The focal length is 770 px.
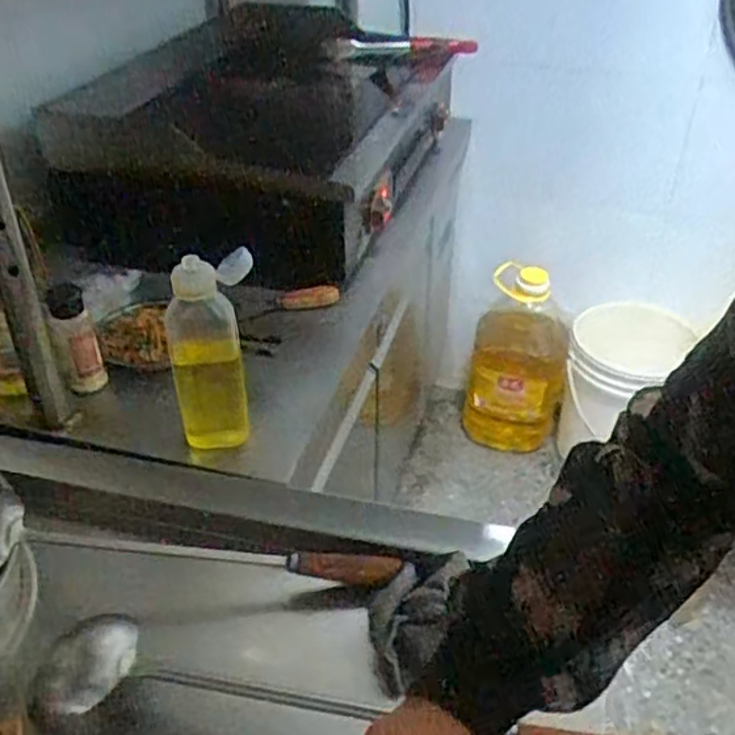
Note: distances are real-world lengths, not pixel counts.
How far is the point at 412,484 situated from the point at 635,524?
54.85 inches

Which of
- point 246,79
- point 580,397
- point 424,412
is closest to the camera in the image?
point 246,79

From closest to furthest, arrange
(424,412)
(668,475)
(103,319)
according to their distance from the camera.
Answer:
(668,475)
(103,319)
(424,412)

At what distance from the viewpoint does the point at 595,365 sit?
1.710 m

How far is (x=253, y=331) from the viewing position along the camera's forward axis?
98.7cm

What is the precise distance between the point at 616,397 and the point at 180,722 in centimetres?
130.4

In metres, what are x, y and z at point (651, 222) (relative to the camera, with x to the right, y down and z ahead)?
(0.665, -0.339, 1.800)

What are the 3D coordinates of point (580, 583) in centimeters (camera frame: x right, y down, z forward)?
(11.3, 11.4, 40.8)

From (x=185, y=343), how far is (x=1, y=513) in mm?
225

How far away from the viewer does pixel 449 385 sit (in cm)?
215.1

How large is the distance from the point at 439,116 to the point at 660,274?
70.5cm

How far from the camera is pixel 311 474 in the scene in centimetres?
97.8

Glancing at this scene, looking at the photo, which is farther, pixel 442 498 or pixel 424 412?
pixel 424 412

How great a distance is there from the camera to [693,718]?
4.608 feet

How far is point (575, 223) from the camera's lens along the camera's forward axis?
70.95 inches

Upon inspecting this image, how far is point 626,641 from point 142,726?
0.399m

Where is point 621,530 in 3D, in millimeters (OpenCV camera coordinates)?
(134, 86, 406)

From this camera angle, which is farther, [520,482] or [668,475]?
[520,482]

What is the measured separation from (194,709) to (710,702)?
45.62 inches

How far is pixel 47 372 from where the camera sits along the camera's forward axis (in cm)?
87.4

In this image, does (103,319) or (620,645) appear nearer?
(620,645)

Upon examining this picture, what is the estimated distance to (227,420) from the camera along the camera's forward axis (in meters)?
0.824

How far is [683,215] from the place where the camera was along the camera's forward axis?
5.797 feet
